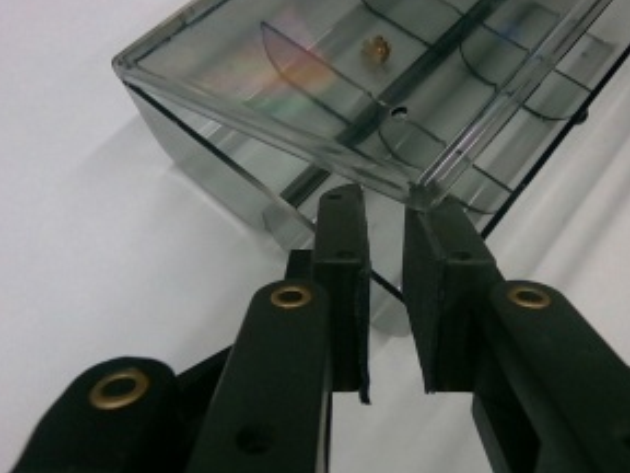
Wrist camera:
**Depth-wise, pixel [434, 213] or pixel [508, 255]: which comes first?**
pixel [434, 213]

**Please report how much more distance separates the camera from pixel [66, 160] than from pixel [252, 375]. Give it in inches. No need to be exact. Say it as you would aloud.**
five inches

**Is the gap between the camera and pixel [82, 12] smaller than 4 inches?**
no

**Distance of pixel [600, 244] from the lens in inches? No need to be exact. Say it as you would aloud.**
seven inches

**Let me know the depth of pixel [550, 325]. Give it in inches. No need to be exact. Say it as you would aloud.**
three inches

